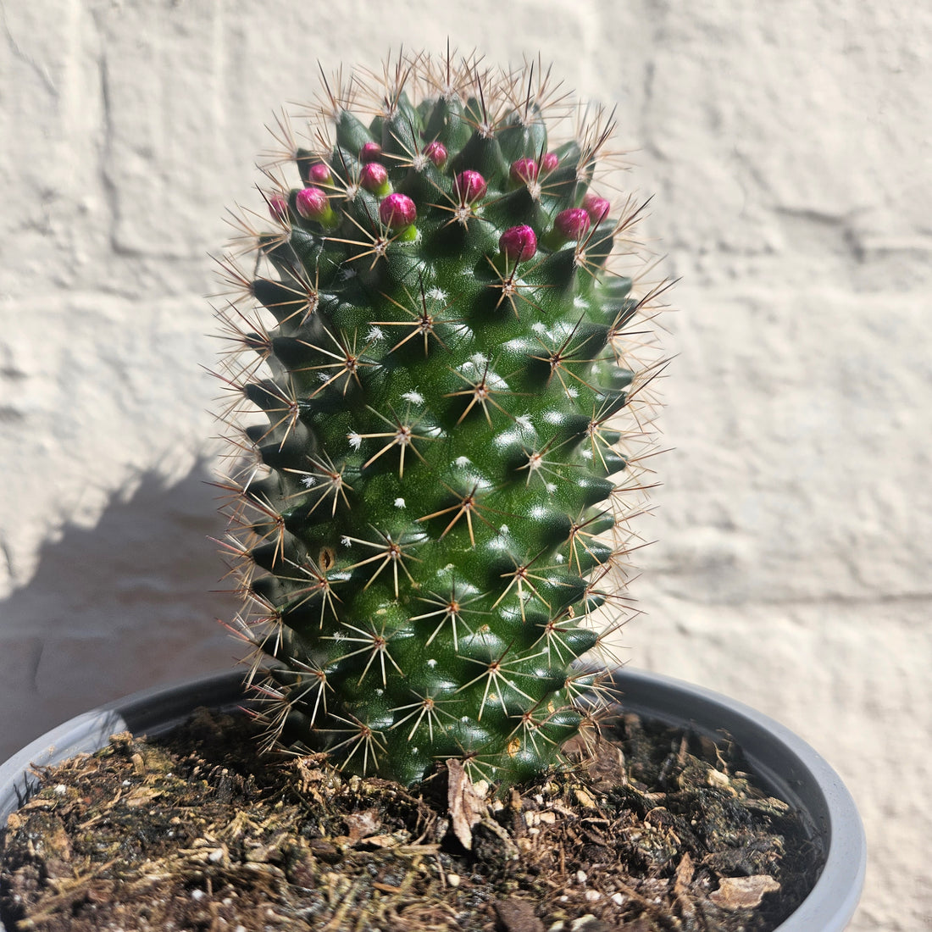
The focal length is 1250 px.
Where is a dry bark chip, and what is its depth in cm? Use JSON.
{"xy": [463, 802], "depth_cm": 17.8}
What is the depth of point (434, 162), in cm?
18.1
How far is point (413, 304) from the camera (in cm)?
17.4
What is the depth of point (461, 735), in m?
0.181
